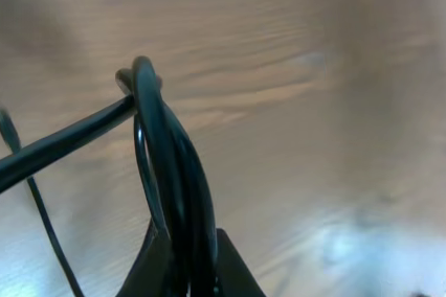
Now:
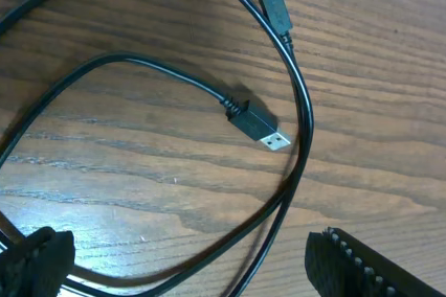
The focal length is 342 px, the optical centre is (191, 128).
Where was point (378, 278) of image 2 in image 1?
on the gripper
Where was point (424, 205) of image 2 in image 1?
[238, 111]
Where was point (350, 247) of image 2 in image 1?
on the gripper
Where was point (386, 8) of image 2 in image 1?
out of view
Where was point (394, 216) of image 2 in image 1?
[218, 124]
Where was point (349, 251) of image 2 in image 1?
on the gripper
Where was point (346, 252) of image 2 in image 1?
on the gripper
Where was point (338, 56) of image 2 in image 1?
[130, 33]
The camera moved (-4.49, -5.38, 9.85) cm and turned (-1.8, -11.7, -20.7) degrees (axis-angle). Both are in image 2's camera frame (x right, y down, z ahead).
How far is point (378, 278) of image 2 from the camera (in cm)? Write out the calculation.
Same point in image 1: it moves with the camera, so can't triangulate
Depth by eye ~ 6.9 cm
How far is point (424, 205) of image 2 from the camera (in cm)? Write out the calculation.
Same point in image 1: (238, 111)
Lens distortion: small
Corrected for the turn = (238, 111) rotated by (1.8, 11.7, 20.7) degrees = (316, 131)
Disparity in x = 316 - 424 = -108 px
Pixels from centre = 316 - 191 = 125 px
Depth = (focal length * move right - pixels from centre * move ahead) / disparity = (342 * (-4.49) - 125 * 9.85) / (-108) = (-1535.58 - 1231.25) / (-108) = -2766.83 / (-108) = 25.6 cm
